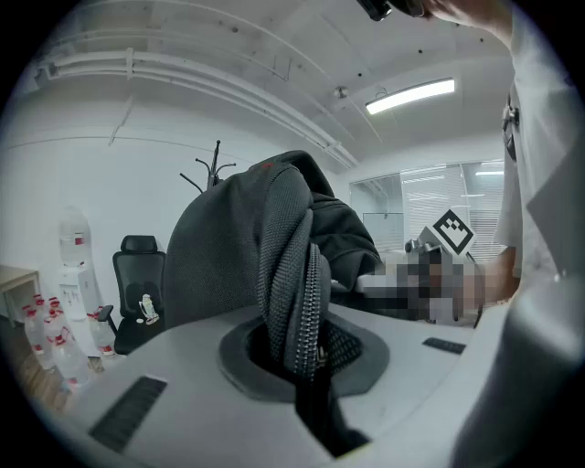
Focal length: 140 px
Q1. Distance from the spot at (307, 311) to the spot at (279, 339), in millimeters? Return JSON.
A1. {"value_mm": 24}

Q2. quick check: the spot at (307, 311) or the spot at (178, 191) closer to cam? Return JSON.
A2. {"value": "spot at (307, 311)"}

Q3. Which object has the greater depth, the spot at (308, 332) or the spot at (416, 223)? Return JSON.
A3. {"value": "spot at (416, 223)"}

Q4. From where the camera stands, is the spot at (275, 281) or the spot at (358, 196) closer? Return JSON.
A4. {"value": "spot at (275, 281)"}

Q5. Report the depth value at the spot at (279, 339). Report lengths in millimeters. Return JSON.
A5. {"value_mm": 67}

Q6. How far does the spot at (178, 191) sit from the spot at (275, 281), in millimeters? Return JSON.
A6. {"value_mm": 1647}

